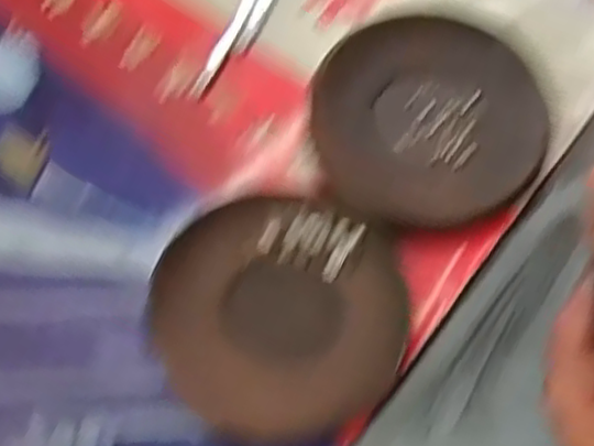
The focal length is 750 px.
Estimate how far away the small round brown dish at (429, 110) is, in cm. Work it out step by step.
Endpoints: (307, 124), (551, 124)
True size ~ 12.0 cm
Apparent size = 551 - 307 = 244 px
Depth = focal length * true size / apparent size = 750 * 12.0 / 244 = 36.9 cm
